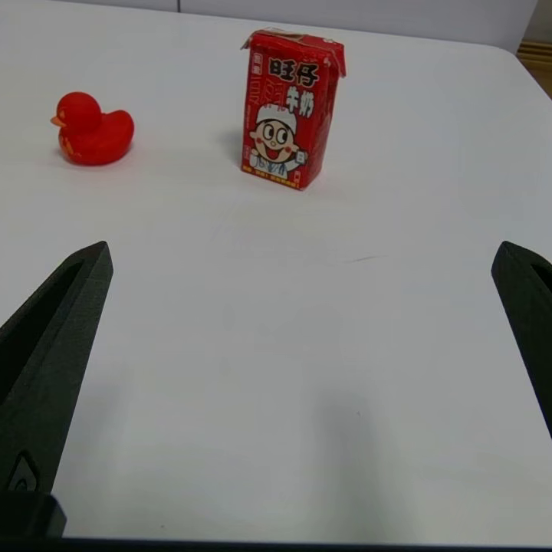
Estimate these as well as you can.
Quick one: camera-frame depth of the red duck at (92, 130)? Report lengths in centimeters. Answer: 32.7 centimeters
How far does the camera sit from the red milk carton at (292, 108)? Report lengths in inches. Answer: 12.0 inches
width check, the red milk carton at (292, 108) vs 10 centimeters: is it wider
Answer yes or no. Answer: no
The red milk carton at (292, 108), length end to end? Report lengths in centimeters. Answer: 9.1 centimeters
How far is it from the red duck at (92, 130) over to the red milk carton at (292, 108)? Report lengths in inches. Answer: 5.2 inches
